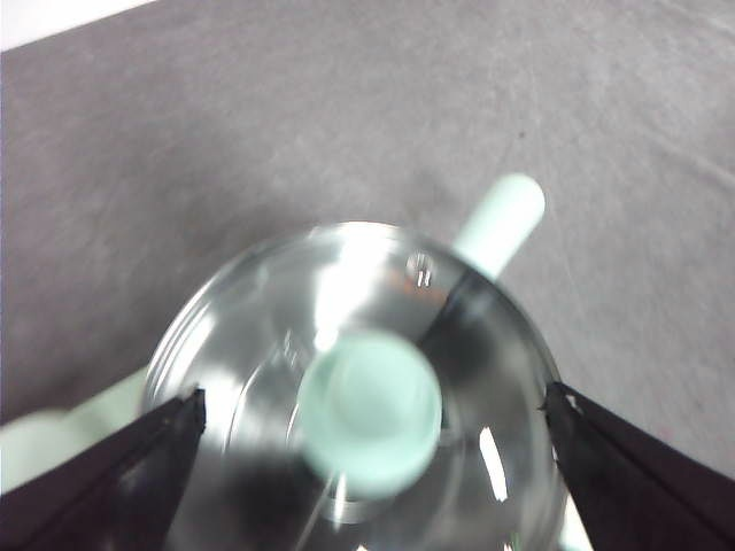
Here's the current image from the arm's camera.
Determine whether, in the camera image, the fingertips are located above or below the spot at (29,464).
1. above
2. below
1. above
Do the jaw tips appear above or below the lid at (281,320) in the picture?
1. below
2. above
1. below
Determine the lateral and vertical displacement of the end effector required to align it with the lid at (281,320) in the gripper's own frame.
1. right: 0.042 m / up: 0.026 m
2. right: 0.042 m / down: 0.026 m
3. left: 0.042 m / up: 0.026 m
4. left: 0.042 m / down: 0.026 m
4. left: 0.042 m / down: 0.026 m
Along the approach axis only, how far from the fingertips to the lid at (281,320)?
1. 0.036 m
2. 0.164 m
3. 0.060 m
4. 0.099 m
4. 0.099 m
